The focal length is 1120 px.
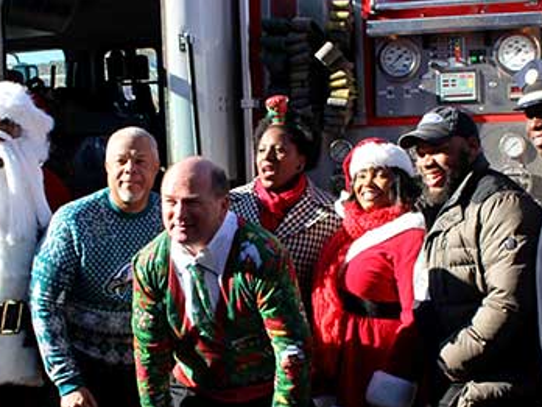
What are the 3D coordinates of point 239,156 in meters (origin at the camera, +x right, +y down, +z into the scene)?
(-0.14, -0.21, 5.18)

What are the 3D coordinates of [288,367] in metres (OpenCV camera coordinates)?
(0.06, 0.51, 3.49)

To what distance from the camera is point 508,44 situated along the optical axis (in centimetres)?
491

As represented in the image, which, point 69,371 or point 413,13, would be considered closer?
point 69,371

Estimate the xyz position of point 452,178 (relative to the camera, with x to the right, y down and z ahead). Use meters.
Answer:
(0.59, -0.08, 3.62)

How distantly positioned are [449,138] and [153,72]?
3.44 meters

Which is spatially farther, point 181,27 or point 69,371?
point 181,27

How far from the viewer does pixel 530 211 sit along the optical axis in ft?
11.1

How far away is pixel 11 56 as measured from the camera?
21.6ft

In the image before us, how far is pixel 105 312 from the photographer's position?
395 centimetres

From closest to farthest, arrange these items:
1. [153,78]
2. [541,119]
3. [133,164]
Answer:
[541,119] < [133,164] < [153,78]

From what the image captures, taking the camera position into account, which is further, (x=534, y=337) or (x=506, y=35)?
(x=506, y=35)

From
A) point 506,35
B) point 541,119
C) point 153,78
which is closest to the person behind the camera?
point 541,119

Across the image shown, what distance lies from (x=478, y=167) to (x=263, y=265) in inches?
29.5

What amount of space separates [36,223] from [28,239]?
8 cm

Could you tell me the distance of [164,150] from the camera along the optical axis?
621cm

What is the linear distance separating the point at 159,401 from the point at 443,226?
107 centimetres

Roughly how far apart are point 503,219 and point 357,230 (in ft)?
2.22

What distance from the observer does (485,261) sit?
3379mm

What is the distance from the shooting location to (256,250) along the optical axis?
354 centimetres

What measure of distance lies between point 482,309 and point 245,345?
2.63 ft

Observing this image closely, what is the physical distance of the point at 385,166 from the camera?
12.6 feet

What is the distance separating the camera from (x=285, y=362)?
3.49 meters
